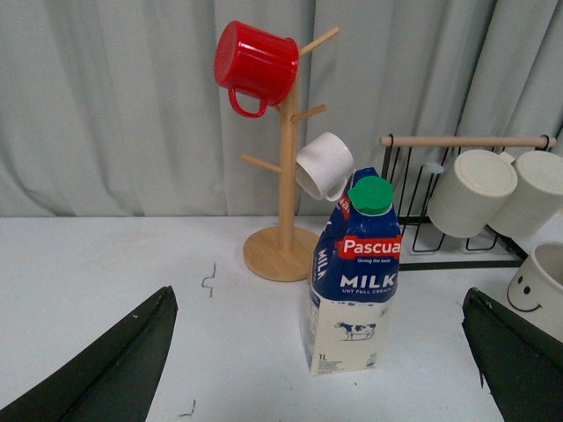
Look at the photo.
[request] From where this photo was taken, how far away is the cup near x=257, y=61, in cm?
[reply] Relative to the camera, the cup near x=257, y=61 sits at a depth of 34.4 centimetres.
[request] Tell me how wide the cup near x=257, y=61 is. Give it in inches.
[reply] The physical width of the cup near x=257, y=61 comes out to 3.4 inches.
